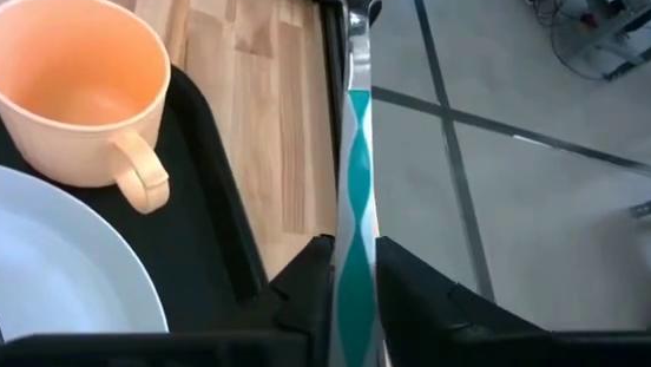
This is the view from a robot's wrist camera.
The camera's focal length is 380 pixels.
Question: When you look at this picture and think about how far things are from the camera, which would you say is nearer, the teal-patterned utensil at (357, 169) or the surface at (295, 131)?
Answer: teal-patterned utensil at (357, 169)

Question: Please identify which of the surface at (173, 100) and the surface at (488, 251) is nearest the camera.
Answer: surface at (173, 100)

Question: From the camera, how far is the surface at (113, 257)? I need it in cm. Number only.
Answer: 22.4

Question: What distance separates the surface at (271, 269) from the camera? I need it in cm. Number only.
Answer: 29.3

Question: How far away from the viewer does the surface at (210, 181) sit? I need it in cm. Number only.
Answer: 28.7

